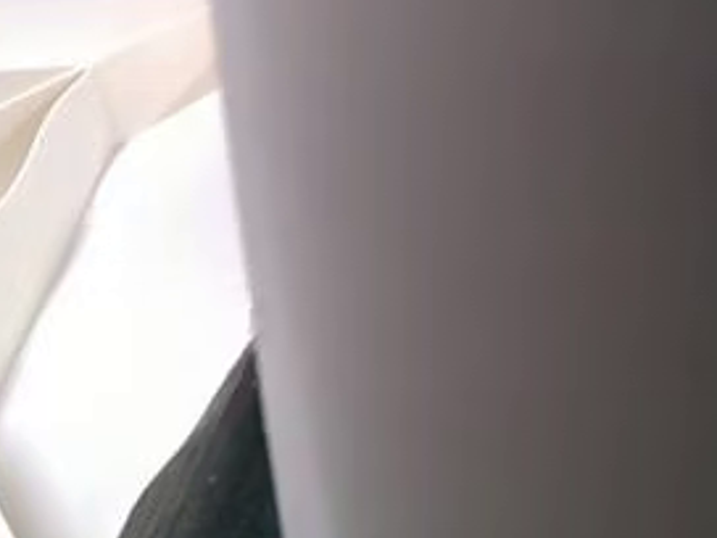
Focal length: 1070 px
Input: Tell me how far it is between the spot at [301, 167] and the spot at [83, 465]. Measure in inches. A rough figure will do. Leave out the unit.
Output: 7
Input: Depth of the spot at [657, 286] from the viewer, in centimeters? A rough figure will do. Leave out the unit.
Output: 5
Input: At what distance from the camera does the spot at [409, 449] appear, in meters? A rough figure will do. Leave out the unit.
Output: 0.06
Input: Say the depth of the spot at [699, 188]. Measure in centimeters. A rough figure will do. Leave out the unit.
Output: 4
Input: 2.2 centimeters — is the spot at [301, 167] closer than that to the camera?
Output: nope
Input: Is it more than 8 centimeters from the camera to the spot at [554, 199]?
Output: nope
